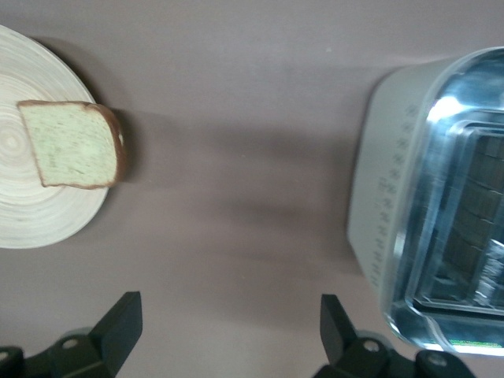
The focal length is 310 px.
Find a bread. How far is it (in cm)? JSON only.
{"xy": [71, 146], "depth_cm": 40.3}
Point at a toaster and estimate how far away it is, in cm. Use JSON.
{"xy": [441, 236], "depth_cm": 23.7}
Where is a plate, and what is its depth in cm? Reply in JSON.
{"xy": [31, 205], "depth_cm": 44.7}
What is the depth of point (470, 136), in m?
0.212
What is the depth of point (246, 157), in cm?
41.3
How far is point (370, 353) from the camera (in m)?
0.100
